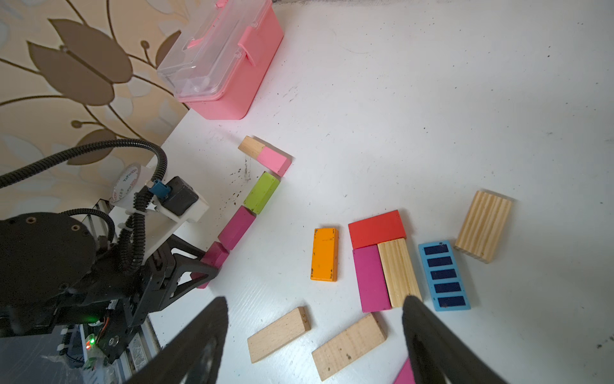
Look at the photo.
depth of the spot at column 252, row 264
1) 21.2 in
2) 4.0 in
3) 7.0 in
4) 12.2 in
4
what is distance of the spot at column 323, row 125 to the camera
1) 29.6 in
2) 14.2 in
2
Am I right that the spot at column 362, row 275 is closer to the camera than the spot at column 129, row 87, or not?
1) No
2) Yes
2
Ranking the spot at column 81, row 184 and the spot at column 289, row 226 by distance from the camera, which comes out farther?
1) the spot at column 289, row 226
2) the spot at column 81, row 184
2
